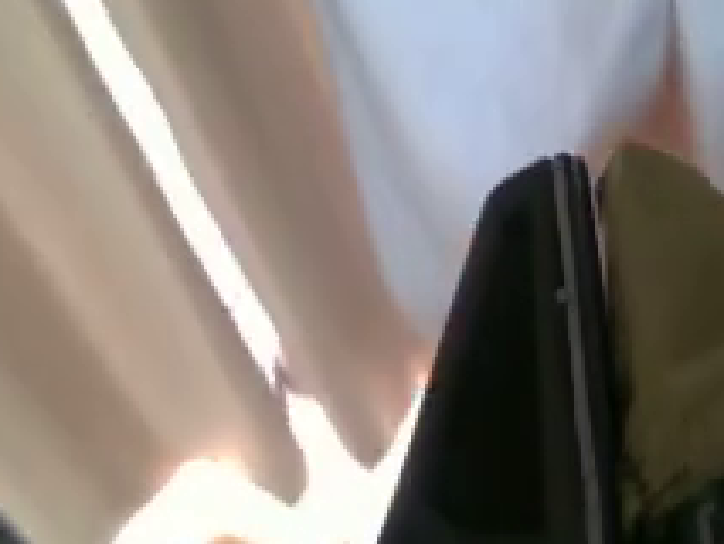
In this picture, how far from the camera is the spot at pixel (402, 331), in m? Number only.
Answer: 0.921
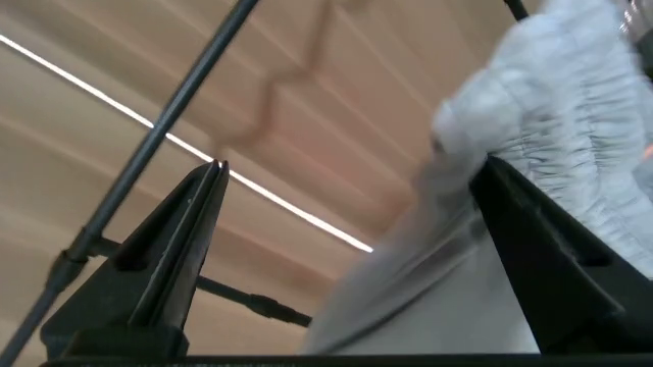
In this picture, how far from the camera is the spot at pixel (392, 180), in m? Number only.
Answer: 0.688
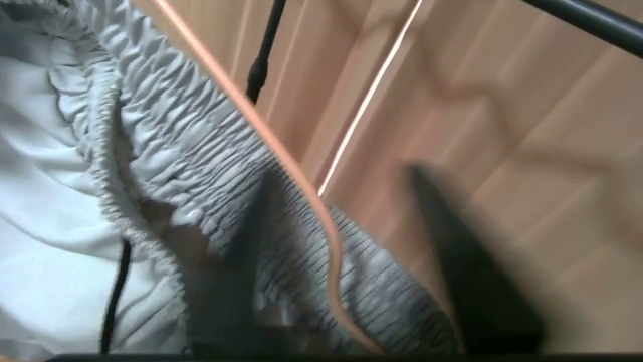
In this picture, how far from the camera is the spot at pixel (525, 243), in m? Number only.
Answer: 0.535
